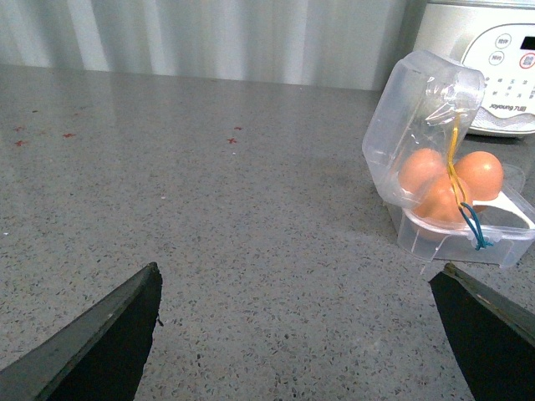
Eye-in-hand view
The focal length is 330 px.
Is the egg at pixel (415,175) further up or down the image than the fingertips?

In the image, the egg at pixel (415,175) appears further up.

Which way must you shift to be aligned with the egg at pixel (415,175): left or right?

It's right for the egg at pixel (415,175).

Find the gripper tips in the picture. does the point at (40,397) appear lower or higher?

In the picture, the point at (40,397) appears lower than the gripper tips.

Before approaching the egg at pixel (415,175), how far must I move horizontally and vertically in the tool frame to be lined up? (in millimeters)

Move 103 millimetres to the right and 36 millimetres down.

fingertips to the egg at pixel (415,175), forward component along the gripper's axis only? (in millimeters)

150 millimetres ahead.

